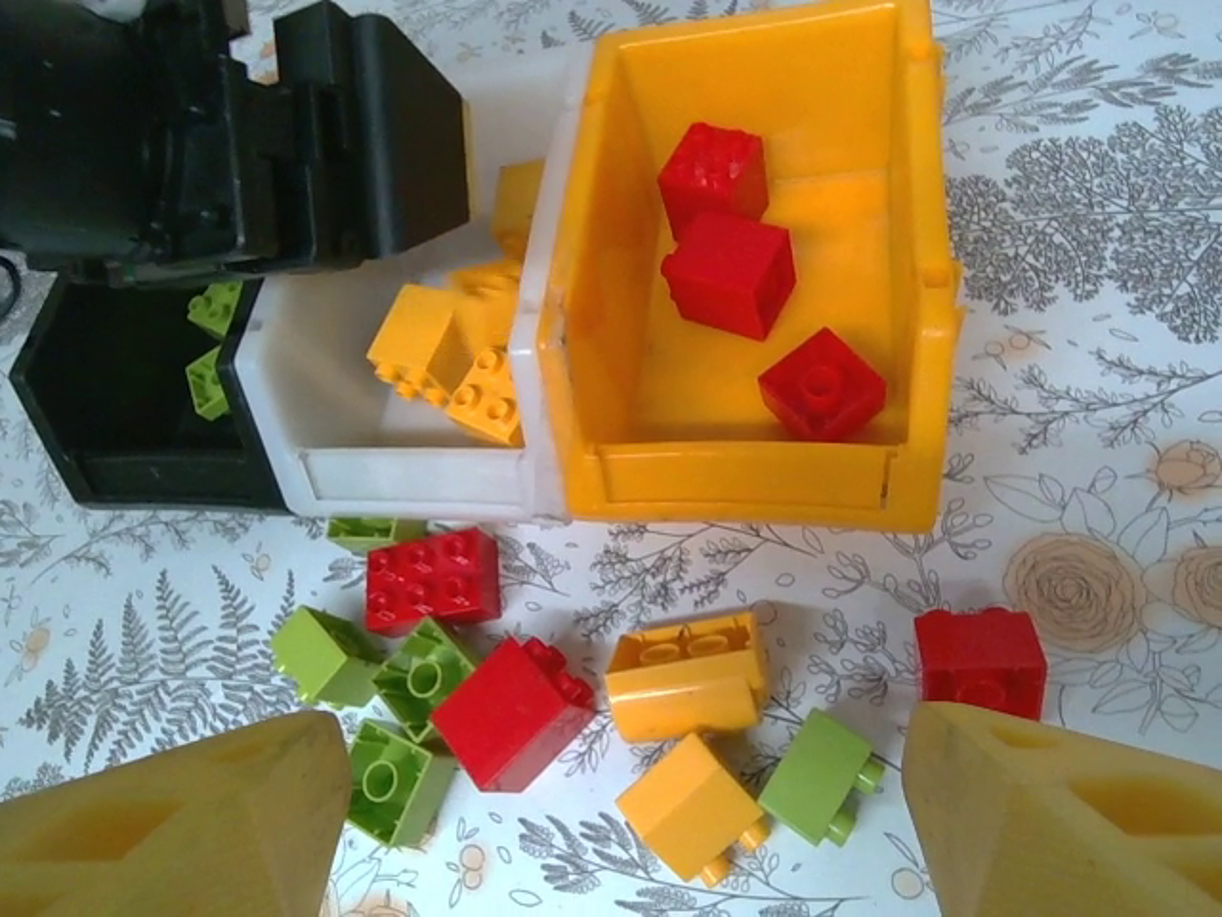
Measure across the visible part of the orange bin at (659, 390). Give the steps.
Physical size ≈ 12.2 cm
Opposite edges: (555, 251), (956, 267)
Size in pixels = √((956 − 555)² + (267 − 251)²) = 401 px
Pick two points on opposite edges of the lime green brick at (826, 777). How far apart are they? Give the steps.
Physical size ≈ 3.1 cm
Opposite edges: (794, 830), (854, 732)
Size in pixels = √((854 − 794)² + (830 − 732)²) = 115 px
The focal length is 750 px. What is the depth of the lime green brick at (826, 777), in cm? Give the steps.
Depth = focal length × physical size / size in pixels = 750 × 3.1 / 115 = 20.2 cm
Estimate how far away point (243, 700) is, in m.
0.305
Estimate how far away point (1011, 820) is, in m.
0.070
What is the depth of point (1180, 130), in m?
0.287
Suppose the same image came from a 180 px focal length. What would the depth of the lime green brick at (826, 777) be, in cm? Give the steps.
Depth = focal length × physical size / size in pixels = 180 × 3.1 / 115 = 4.9 cm
